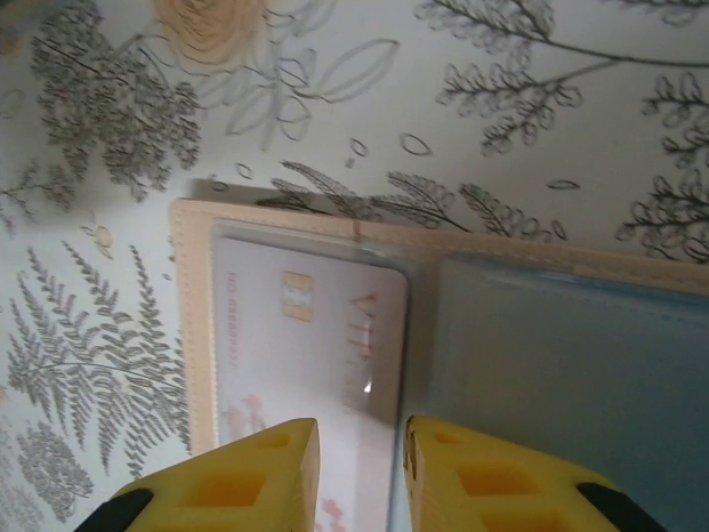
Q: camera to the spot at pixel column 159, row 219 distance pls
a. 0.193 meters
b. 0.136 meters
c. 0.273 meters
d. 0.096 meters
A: b
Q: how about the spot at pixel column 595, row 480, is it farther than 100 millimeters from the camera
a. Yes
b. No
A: b
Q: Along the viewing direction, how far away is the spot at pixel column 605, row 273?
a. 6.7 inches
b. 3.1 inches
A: b
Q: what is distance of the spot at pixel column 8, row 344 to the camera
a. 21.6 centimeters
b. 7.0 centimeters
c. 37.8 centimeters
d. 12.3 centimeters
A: a
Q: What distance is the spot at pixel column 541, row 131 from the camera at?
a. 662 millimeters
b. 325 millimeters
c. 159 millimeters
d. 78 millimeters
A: d
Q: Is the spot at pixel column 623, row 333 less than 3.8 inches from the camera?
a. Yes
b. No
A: a
